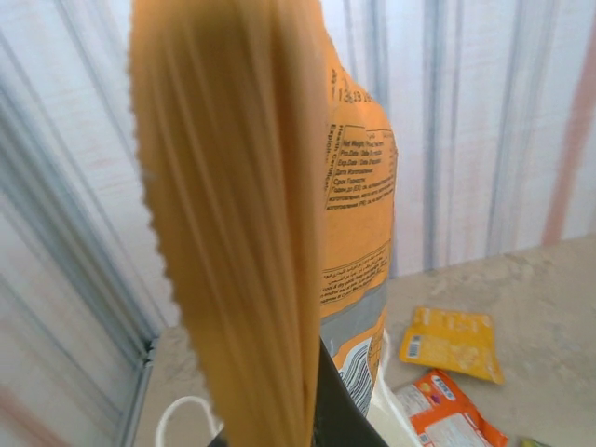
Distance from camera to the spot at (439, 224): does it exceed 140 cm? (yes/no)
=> No
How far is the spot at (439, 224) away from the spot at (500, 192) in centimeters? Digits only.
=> 12.9
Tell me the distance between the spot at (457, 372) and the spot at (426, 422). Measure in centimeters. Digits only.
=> 11.7
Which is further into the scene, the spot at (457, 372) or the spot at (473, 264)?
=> spot at (473, 264)
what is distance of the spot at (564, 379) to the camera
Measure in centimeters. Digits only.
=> 54.3
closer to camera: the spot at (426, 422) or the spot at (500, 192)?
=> spot at (426, 422)
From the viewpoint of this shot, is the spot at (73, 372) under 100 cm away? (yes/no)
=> Yes
